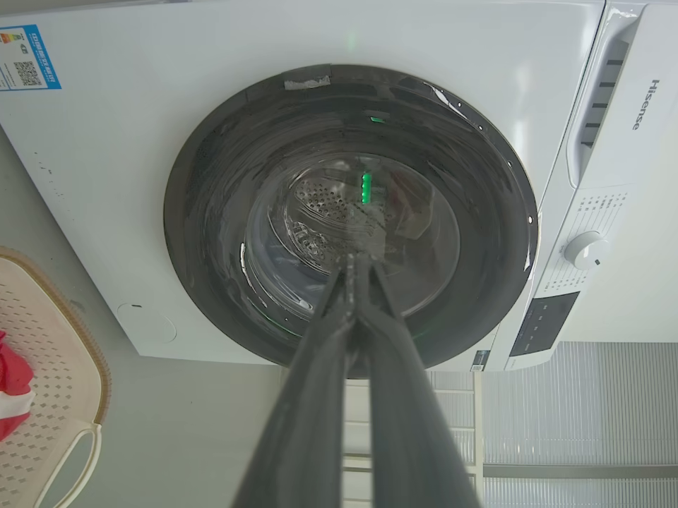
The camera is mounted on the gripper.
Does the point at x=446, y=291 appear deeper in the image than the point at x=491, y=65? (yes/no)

yes

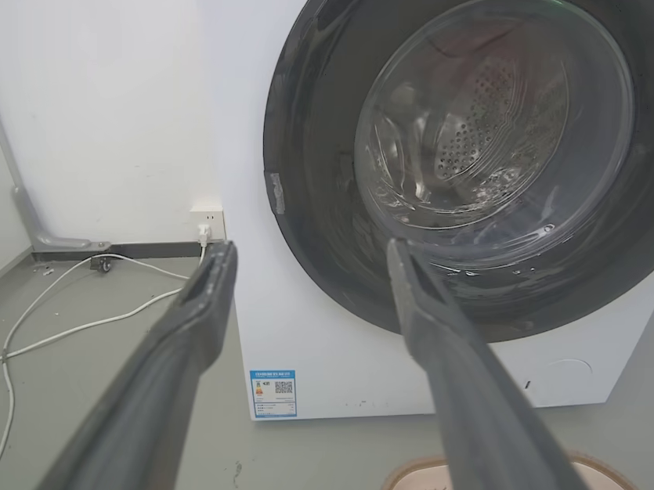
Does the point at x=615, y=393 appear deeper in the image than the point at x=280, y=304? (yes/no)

yes

